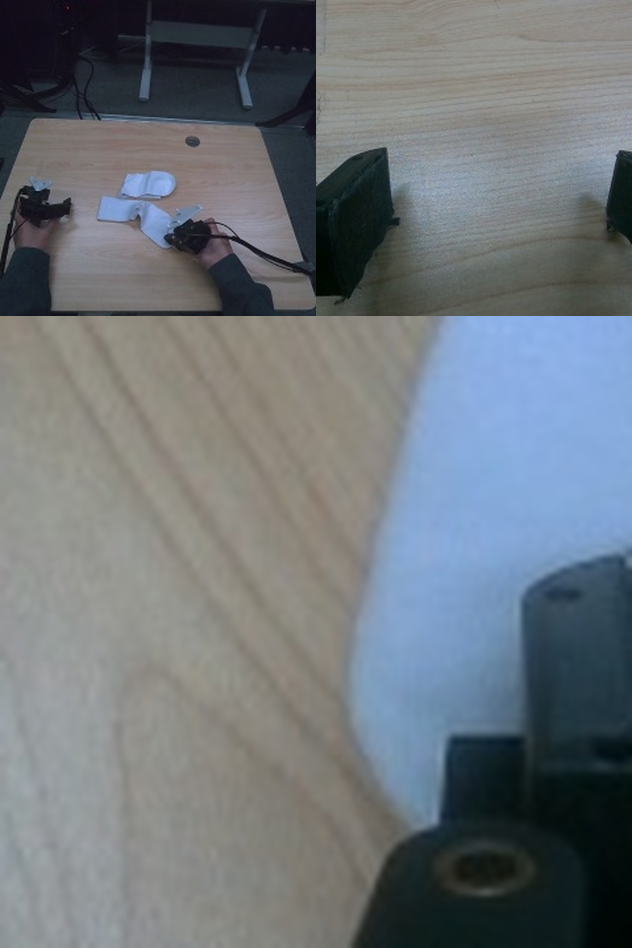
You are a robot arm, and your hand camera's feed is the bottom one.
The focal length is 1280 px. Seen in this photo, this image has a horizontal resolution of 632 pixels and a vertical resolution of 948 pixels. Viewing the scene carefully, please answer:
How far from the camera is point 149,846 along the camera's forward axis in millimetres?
116

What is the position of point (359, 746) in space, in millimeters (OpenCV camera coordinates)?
(4, 10, 116)

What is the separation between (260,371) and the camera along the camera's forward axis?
12.8cm

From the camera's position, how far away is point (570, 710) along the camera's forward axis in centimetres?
8.1

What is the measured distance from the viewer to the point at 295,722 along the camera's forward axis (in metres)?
0.117

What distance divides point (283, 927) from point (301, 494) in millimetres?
40

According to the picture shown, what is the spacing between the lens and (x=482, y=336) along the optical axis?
0.411 feet

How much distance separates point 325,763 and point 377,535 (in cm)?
2.2

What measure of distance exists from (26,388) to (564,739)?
74 millimetres

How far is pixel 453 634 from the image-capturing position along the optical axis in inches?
4.18

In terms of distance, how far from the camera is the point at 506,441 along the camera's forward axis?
12.0 centimetres

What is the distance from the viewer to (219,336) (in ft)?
0.424

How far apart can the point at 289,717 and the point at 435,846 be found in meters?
0.044

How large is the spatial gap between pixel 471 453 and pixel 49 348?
43mm

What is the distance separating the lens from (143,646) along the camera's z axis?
0.121 m

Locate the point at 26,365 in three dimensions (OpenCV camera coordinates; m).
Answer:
(-0.028, -0.026, 0.131)

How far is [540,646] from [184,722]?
0.041 meters

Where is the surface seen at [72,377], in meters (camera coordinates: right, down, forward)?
(-0.023, -0.025, 0.130)
